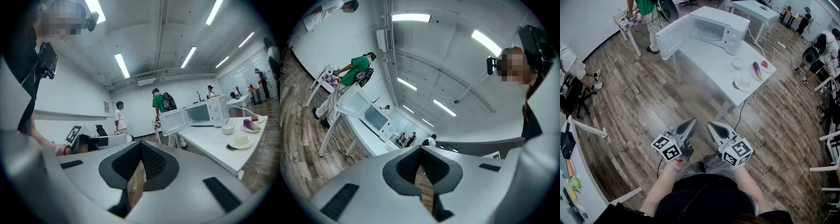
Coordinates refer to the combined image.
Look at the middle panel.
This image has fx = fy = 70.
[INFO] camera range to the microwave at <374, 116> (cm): 67
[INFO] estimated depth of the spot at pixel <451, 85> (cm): 253
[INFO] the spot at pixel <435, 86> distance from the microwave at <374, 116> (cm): 309
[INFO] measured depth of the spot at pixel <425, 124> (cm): 612
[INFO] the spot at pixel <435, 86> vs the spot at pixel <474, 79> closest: spot at pixel <474, 79>
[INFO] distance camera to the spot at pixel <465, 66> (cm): 158
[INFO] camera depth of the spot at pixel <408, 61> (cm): 275
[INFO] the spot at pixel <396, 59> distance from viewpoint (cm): 289
